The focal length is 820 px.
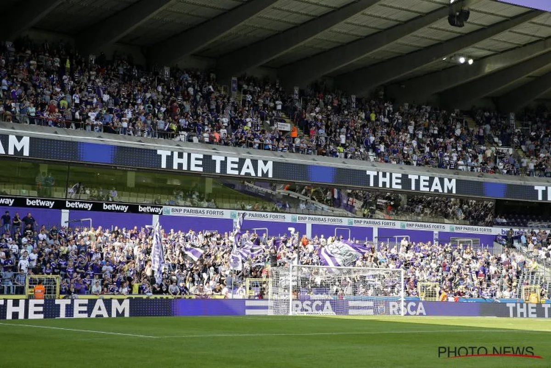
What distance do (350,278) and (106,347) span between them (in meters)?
21.3

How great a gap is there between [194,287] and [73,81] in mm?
11816

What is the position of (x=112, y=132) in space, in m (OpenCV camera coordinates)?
(-7.22, -2.27, 36.50)

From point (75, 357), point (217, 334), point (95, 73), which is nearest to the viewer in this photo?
point (75, 357)

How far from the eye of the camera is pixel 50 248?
100 ft

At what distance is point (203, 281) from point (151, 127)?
28.3 feet

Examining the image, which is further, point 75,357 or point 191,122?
point 191,122

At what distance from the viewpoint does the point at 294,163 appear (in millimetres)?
40906

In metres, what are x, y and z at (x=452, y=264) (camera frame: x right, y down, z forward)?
(8.94, 4.05, 41.53)

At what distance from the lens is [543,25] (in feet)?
138

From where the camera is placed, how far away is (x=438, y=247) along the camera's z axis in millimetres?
43000

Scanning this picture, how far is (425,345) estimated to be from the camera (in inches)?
556

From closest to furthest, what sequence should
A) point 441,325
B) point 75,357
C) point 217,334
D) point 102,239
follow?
point 75,357
point 217,334
point 441,325
point 102,239

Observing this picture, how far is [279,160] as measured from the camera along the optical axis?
133ft

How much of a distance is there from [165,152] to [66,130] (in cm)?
459

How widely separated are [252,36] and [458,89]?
15928 mm

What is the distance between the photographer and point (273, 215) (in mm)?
41938

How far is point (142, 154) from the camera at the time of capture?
36750 mm

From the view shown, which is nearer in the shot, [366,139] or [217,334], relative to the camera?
[217,334]

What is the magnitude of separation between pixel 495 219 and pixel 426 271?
1104 centimetres

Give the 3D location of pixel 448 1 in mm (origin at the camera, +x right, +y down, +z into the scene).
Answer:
(8098, -8528, 38531)

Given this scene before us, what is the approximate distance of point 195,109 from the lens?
41.2 meters
